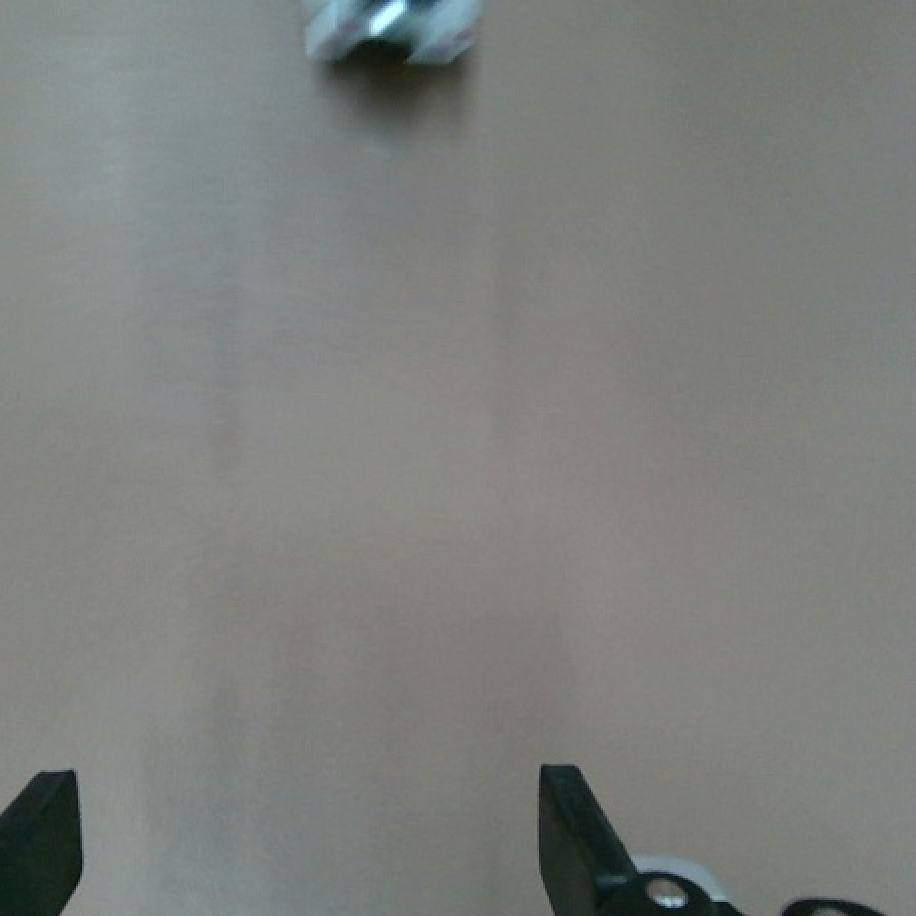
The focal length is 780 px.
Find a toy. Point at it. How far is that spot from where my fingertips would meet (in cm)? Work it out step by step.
Where the fingertips would meet: pixel (314, 783), depth: about 16.4 cm
Toy: pixel (391, 31), depth: about 26.7 cm
Forward = object depth - fingertip depth = 26.7 - 16.4 = 10.3 cm
Right of the fingertips: about 2.0 cm
Down from the fingertips: about -22.1 cm
Straight-line distance = sqrt(forward^2 + right^2 + down^2) = sqrt(10.3^2 + 2.0^2 + (-22.1)^2) = 24.5 cm
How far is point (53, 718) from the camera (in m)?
0.274
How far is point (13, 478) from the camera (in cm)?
26.8
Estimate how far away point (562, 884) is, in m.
0.130
